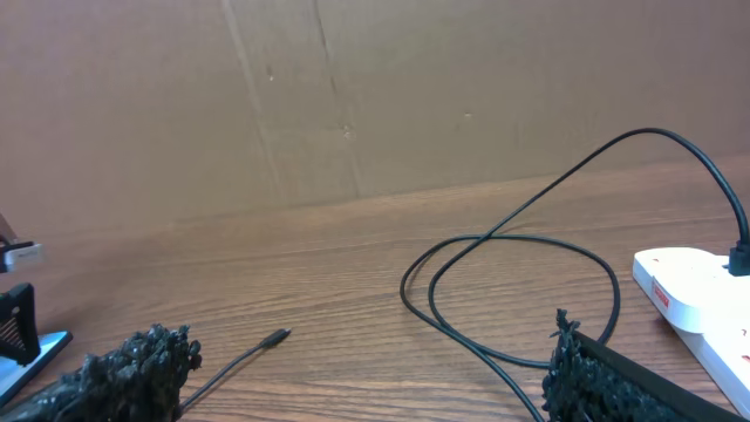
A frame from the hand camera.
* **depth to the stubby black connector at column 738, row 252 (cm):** 26.8
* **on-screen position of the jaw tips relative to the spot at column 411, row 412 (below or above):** above
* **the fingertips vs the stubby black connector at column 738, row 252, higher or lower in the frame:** lower
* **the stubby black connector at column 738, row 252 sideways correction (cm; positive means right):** 26.0
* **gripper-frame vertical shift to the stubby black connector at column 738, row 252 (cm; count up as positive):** -6.8
